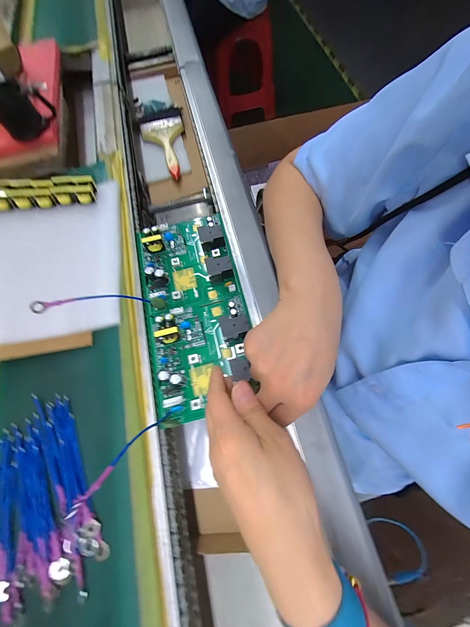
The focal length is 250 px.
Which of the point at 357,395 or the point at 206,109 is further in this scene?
the point at 206,109

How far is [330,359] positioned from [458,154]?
155mm

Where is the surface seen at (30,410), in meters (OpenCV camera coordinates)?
(-0.219, 0.104, 0.270)

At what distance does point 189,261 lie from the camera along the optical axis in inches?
13.23

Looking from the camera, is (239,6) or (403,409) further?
(239,6)

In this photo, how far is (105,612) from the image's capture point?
0.210 metres

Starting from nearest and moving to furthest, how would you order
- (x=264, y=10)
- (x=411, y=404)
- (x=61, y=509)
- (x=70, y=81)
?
(x=411, y=404) → (x=61, y=509) → (x=70, y=81) → (x=264, y=10)

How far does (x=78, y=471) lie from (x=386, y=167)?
37.7 centimetres

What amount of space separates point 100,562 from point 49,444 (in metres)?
0.116

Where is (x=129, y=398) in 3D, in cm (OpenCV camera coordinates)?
(-10.8, 8.7, 25.8)

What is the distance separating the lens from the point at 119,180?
0.378 metres

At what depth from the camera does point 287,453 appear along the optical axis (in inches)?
6.52

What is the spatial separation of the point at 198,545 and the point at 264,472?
22.3cm

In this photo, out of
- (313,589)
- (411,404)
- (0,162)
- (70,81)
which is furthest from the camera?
(70,81)

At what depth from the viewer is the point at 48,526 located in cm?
23.1

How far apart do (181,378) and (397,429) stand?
0.205 metres

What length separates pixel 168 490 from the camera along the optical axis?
24.7 centimetres

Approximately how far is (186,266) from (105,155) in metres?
0.239

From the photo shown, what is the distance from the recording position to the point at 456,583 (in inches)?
16.71

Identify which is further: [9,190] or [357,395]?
[9,190]

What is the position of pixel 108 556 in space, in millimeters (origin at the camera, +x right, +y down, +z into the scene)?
(-113, 215, 223)

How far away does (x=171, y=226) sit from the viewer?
0.356 metres

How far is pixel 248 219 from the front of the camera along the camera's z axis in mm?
347
